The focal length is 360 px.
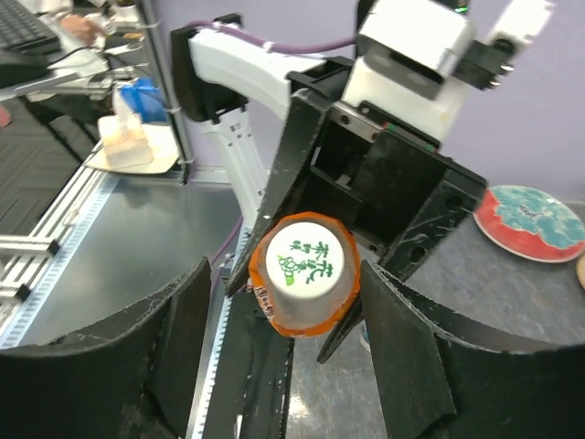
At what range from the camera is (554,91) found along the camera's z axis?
0.70 metres

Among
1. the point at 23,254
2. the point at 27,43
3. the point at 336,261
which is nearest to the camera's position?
the point at 336,261

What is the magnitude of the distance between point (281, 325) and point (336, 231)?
2.19 inches

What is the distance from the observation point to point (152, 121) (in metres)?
1.00

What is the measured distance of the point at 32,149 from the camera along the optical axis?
7.606 feet

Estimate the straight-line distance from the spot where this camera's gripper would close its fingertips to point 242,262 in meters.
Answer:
0.07

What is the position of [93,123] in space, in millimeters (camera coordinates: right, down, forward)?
(-775, -382, 1393)

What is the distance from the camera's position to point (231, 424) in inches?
20.48

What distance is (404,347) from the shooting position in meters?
0.09

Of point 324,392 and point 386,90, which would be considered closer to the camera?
point 386,90

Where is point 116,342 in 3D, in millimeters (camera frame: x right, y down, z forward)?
(-35, 25, 72)

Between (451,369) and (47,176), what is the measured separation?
8.405 ft

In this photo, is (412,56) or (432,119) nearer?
(412,56)

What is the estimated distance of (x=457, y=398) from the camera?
0.07 m

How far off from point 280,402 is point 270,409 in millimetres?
18

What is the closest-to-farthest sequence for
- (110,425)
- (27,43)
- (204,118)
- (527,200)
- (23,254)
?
1. (110,425)
2. (204,118)
3. (27,43)
4. (23,254)
5. (527,200)

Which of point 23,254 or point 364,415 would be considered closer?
point 364,415

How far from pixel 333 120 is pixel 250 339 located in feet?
1.61

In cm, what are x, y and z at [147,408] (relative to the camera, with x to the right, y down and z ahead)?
(-3.3, 4.4, 8.2)

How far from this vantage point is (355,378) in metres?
0.56

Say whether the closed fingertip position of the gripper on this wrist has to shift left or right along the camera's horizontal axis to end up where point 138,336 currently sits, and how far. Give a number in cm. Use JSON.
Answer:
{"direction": "left", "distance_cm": 3.2}

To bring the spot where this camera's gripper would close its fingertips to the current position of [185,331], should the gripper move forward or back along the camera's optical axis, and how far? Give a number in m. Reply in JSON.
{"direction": "back", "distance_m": 0.039}

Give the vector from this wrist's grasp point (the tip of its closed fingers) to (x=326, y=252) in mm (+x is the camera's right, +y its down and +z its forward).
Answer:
(15, -9, -16)

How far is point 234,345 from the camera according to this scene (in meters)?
0.60

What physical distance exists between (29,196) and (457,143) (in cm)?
222.5

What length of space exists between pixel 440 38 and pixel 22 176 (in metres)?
2.62

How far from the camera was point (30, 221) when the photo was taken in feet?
6.17
